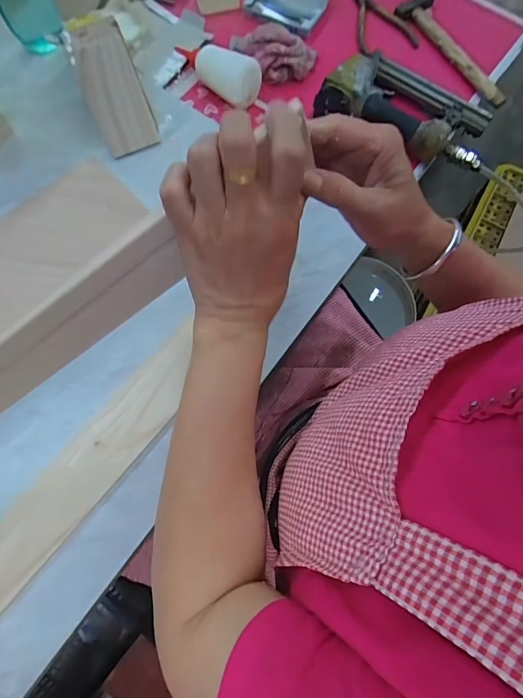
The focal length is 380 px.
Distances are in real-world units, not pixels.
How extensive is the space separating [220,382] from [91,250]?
36.6 centimetres

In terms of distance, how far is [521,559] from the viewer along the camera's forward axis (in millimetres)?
136

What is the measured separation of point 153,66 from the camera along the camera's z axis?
2.238 feet

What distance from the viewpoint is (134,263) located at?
10.88 inches

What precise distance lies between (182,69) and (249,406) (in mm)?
639

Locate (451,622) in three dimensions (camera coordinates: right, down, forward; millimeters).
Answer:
(67, 97, 132)

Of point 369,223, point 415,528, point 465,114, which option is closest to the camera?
point 415,528

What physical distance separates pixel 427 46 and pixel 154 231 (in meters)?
0.686

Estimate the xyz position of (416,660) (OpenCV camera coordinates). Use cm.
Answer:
(5.5, 11.0, 13.1)

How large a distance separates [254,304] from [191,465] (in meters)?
0.120

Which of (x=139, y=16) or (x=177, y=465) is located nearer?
(x=177, y=465)

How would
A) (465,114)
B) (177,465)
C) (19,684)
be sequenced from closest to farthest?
(177,465), (19,684), (465,114)

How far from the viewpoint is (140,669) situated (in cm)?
60.1

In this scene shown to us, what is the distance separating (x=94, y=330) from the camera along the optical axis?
1.054ft

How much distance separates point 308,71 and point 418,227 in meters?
0.496

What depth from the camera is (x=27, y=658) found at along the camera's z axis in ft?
1.305

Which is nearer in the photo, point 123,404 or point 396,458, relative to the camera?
point 396,458

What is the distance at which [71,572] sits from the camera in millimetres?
420

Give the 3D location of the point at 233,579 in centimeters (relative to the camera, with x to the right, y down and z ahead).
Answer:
(-1.8, 14.6, 23.7)

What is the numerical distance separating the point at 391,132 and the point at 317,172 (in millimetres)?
59

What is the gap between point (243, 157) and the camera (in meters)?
0.217

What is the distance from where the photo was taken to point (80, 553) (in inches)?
16.77

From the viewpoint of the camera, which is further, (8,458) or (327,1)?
(327,1)
